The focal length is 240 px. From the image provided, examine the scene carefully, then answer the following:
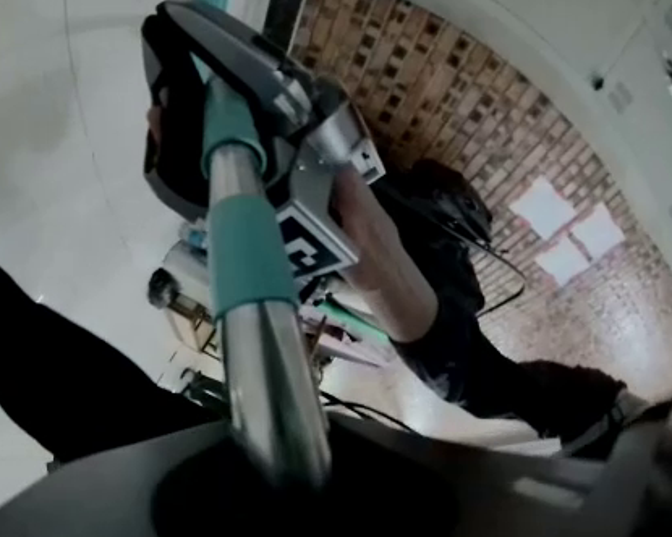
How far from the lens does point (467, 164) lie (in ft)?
2.955

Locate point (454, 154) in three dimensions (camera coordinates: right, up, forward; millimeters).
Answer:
(454, 435, 889)

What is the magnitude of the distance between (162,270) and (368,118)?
3.281 ft

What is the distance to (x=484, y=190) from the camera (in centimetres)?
95.5

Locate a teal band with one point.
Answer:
(250,253)

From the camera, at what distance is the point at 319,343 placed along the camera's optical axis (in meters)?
1.347

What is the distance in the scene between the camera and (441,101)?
2.509 ft

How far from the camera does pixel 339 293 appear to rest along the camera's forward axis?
3.092 feet

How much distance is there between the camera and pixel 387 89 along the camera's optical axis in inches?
30.60

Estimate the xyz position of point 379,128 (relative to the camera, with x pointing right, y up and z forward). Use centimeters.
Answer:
(17.5, 52.5, 88.4)

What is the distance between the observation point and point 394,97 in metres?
0.794

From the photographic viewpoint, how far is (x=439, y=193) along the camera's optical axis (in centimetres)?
71.9
